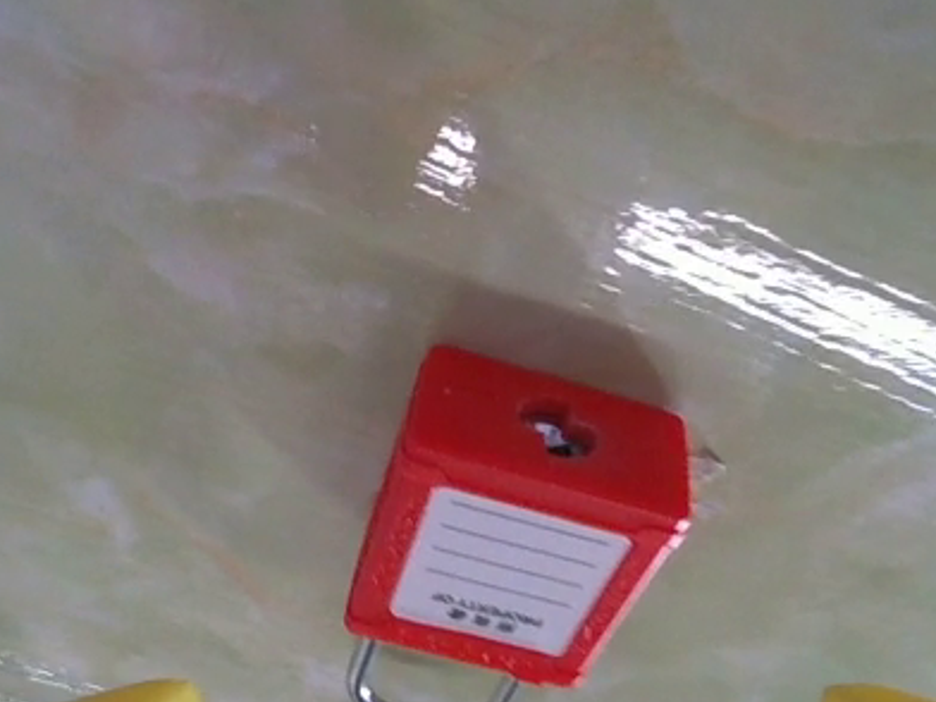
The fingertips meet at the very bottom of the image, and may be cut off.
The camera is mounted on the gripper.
In the gripper's forward direction, the gap from the tips to the white label measures 3.2 centimetres.
Measured from the fingertips, the padlock is 2.9 centimetres away.
